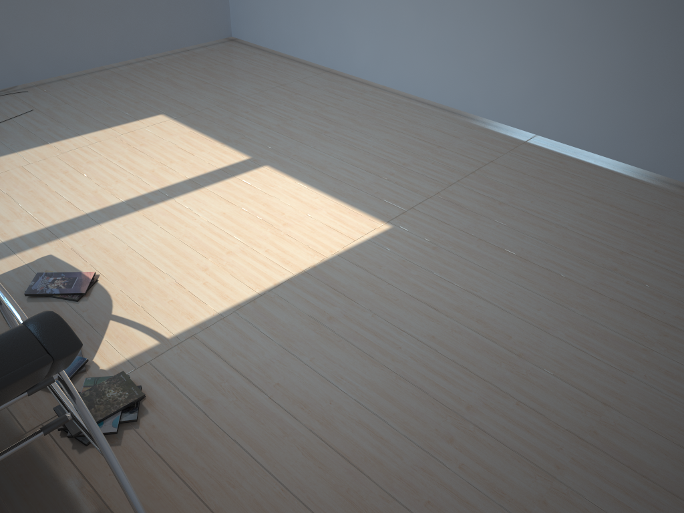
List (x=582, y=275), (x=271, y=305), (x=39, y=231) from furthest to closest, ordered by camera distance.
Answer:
(x=39, y=231) → (x=582, y=275) → (x=271, y=305)

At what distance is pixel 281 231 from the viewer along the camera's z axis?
368 cm

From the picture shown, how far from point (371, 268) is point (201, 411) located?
1.31 metres

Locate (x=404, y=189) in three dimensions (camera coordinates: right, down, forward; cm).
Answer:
(44, -47, 417)

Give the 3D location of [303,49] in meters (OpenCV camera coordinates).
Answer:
(-0.41, -2.22, 6.37)

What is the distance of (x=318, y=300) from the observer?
10.3ft

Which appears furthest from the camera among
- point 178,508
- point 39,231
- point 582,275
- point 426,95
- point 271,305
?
point 426,95

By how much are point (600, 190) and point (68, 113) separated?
439 cm

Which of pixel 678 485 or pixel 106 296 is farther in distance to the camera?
pixel 106 296

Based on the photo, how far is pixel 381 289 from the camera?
323 centimetres

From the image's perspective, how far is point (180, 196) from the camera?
4020 mm

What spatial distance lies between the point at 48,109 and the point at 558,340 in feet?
15.2

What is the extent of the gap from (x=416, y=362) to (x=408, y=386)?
159 millimetres

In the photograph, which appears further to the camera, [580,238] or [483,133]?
[483,133]

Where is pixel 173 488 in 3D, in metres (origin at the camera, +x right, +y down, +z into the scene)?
(-0.63, 0.87, 2.22)

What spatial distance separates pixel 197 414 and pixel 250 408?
22 centimetres

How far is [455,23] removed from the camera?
5.00 metres

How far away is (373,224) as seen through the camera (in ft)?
12.4

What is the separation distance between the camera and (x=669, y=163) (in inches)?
168

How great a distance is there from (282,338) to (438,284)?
0.94 metres

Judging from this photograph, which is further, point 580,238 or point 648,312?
point 580,238

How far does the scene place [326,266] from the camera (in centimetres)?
340

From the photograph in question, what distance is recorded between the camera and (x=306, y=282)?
327cm
